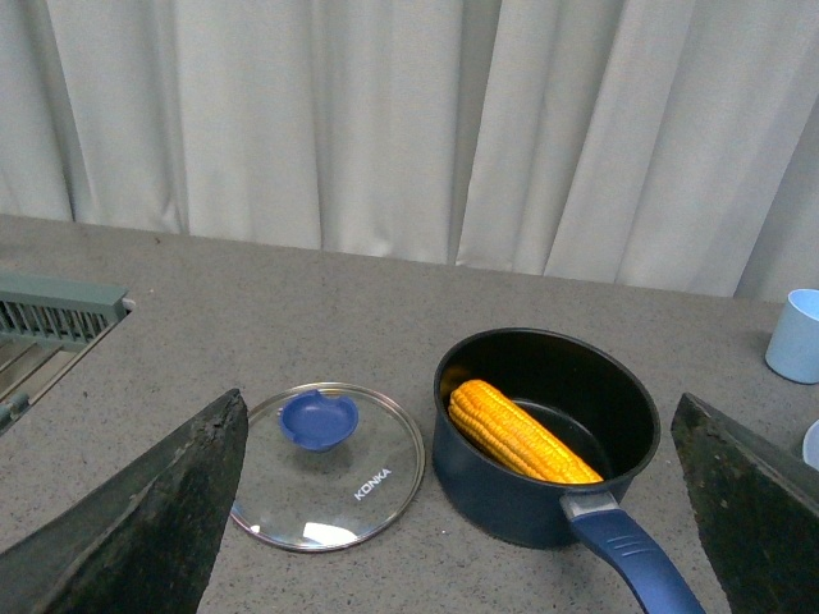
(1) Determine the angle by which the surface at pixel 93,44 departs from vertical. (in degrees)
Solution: ~0°.
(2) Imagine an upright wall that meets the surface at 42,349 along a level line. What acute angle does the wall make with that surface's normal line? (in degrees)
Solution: ~2°.
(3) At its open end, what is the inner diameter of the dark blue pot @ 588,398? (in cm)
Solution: ~15.8 centimetres.
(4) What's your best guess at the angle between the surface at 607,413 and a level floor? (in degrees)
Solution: ~87°.
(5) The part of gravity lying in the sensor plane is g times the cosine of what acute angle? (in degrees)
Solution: ~34°.
